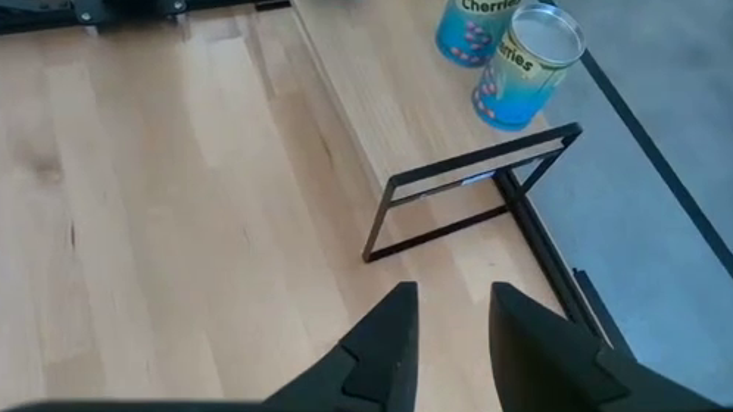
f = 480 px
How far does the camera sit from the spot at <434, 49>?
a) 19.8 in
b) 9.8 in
a
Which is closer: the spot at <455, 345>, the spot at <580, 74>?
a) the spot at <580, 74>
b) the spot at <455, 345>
b
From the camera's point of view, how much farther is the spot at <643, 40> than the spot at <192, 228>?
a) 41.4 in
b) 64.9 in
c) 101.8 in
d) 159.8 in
b
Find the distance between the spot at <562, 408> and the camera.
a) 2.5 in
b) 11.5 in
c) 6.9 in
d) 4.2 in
a
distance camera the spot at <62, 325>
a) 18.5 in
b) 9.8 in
a
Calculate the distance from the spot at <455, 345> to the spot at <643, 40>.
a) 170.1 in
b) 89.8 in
b
